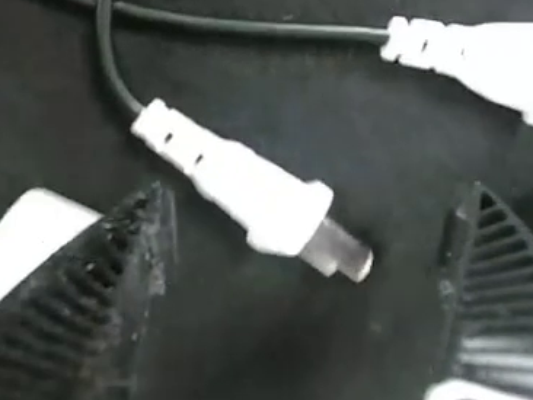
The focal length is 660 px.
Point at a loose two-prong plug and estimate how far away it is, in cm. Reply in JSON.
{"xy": [245, 192], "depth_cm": 13.2}
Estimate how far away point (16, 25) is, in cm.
13.5
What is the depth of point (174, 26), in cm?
13.8
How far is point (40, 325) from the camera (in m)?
0.095
